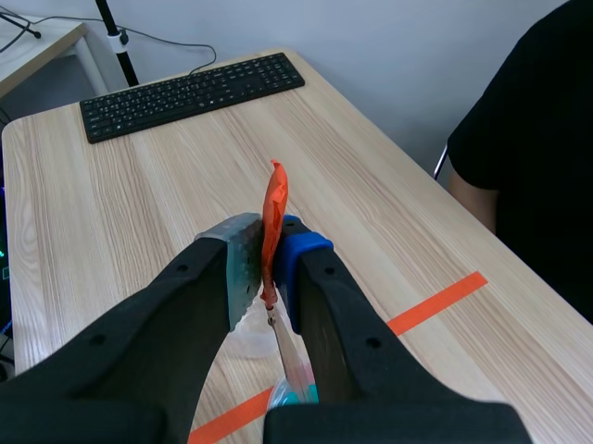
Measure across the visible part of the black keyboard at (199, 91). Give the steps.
Actual size ≈ 41.8 cm
Opposite edges: (83, 123), (293, 66)
Size in the image = √((293 - 83)² + (123 - 66)²) = 218 px
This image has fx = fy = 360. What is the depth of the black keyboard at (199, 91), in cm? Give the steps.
Depth = focal length · actual size / size in the image = 360 · 41.8 / 218 = 69.0 cm
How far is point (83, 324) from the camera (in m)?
0.43
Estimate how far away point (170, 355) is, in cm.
7.6
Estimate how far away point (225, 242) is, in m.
0.10
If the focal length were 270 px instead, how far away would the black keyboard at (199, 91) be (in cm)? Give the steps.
Depth = focal length · actual size / size in the image = 270 · 41.8 / 218 = 51.8 cm
